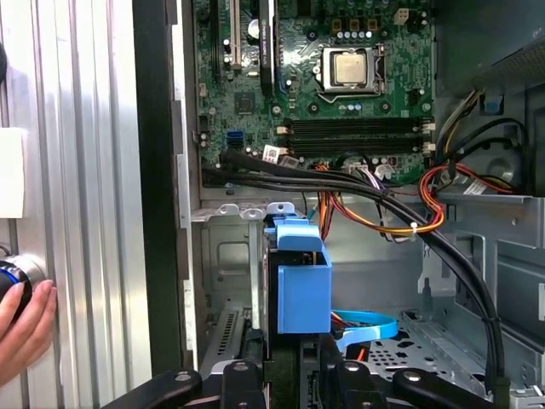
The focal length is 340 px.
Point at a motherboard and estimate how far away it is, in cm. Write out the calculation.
Location: (309, 83)
Opposite edges: (197, 92), (432, 92)
Apparent size = 432 - 197 = 235 px
Real size ≈ 24.5 cm
Distance from the camera = focal length · real size / apparent size = 340 · 24.5 / 235 = 35.4 cm
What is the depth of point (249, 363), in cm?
11.0
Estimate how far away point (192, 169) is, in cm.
32.6
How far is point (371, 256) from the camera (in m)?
0.38
